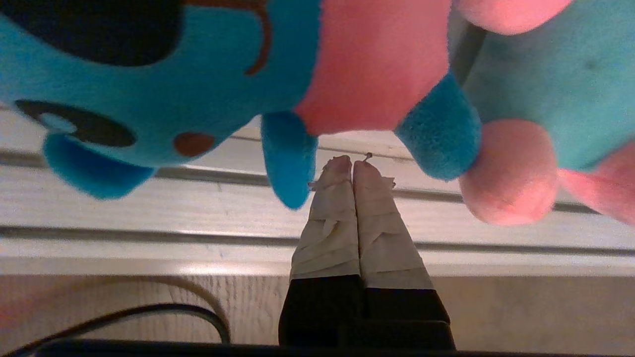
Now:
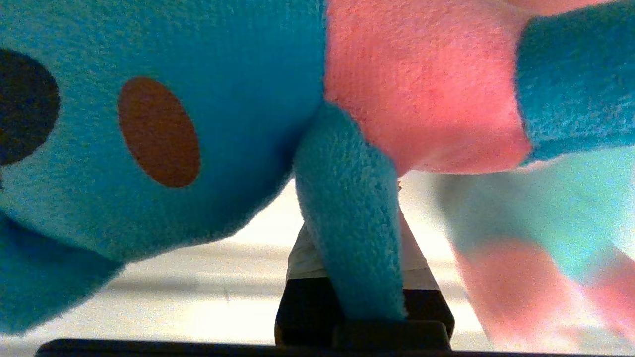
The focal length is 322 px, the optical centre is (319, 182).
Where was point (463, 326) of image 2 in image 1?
[448, 233]
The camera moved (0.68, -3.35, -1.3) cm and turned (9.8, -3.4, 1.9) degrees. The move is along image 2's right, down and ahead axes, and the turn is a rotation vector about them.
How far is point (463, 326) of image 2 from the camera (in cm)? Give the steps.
In image 1: (448, 233)
Lens distortion: small
Corrected for the turn = (448, 233) rotated by (-9.8, 3.4, -1.9) degrees = (480, 289)
Disparity in y = 289 - 326 = -37 px
Pixels from centre = 289 - 182 = 107 px
Depth = (focal length × move down - pixels from centre × move ahead) / disparity = (322 × (-3.35) - 107 × (-1.3)) / (-37) = (-1078.7 - (-139.1)) / (-37) = -939.6 / (-37) = 25.4 cm
